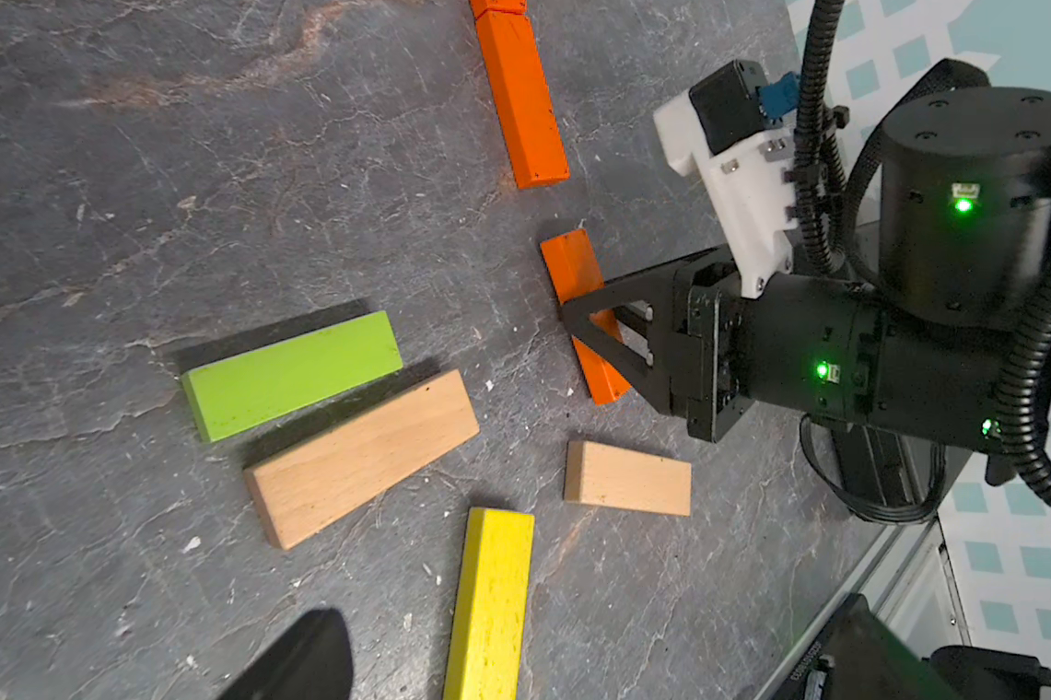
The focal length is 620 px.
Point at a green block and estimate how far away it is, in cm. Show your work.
Position in the image: (250, 389)
Edge pixels: (282, 341), (303, 406)
Size in pixels = sqrt((303 - 282)^2 + (406 - 341)^2) = 68 px
Actual size: about 2.4 cm
Distance = focal length * actual size / size in pixels = 620 * 2.4 / 68 = 21.9 cm
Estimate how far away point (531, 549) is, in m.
0.284
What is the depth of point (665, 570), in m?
0.362
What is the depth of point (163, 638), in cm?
19.8
